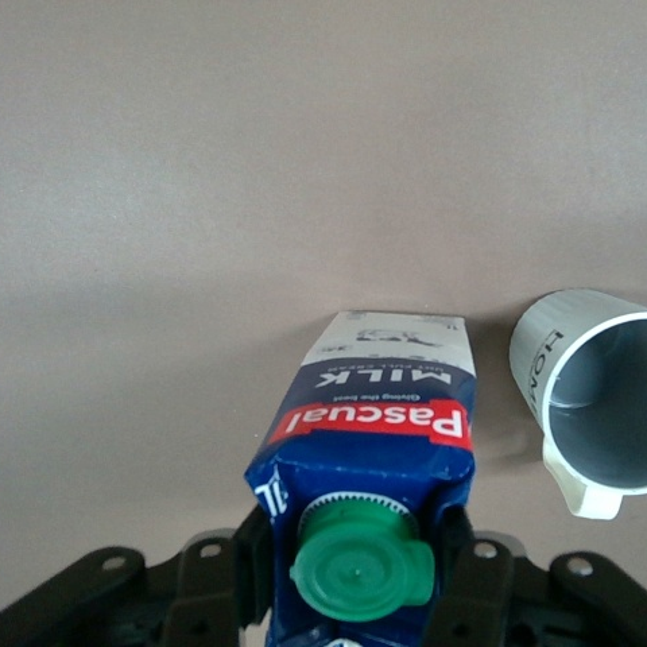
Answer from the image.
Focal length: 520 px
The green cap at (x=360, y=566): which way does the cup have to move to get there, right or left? left
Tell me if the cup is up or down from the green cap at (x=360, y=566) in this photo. up
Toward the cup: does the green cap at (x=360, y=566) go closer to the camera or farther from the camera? farther
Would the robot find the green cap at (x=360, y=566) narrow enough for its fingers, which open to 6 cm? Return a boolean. true
